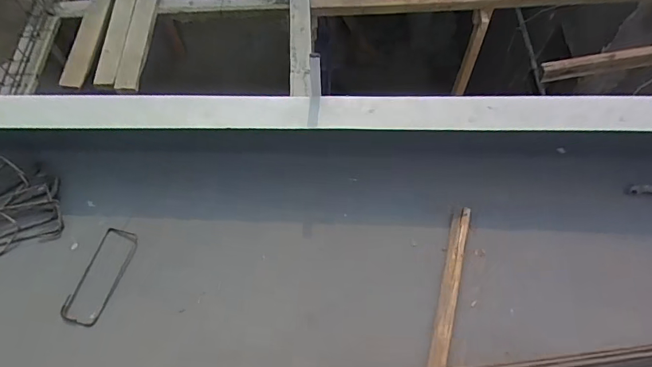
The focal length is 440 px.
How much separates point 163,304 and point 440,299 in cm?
84.3

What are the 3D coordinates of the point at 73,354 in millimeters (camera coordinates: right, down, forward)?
(-729, 491, 1259)

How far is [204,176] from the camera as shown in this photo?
4.518 feet

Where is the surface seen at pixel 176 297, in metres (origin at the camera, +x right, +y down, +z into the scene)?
(-0.461, 0.352, 1.350)

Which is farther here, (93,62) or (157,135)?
(93,62)

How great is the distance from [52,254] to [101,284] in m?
0.186

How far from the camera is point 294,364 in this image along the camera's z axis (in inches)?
47.35

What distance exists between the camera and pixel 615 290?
1426 millimetres

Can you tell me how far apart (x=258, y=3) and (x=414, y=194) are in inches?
64.58

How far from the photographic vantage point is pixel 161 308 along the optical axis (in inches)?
52.80

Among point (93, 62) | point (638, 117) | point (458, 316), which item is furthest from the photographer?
point (93, 62)

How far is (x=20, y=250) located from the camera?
1.353 metres

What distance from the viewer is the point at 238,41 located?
8.906ft

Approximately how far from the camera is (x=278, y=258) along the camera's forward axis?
1.413 m

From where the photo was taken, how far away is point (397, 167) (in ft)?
4.665

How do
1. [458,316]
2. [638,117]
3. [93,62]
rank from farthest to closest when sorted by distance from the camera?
[93,62] → [638,117] → [458,316]

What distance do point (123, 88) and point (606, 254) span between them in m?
2.110

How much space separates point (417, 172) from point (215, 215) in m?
0.664

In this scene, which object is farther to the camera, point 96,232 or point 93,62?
point 93,62

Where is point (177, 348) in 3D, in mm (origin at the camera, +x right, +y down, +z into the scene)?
(-450, 502, 1326)

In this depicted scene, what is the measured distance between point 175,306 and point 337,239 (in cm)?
54.5

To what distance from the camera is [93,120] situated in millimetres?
1413
